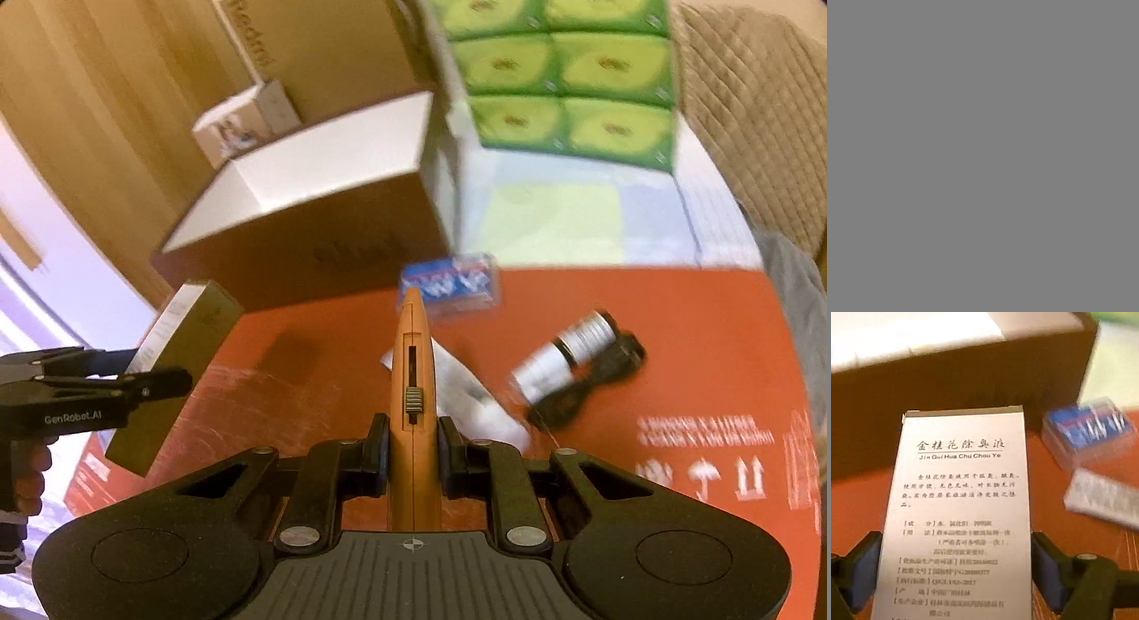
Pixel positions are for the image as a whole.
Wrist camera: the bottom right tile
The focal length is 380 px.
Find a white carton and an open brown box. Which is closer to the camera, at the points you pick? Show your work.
White carton: pixel (961, 500), depth ~ 14.3 cm
Open brown box: pixel (887, 429), depth ~ 29.9 cm
Depths: 14.3 < 29.9
Closer to the camera: white carton
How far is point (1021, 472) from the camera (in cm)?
14.7
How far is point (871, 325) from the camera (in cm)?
48.2
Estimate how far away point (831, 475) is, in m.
0.317
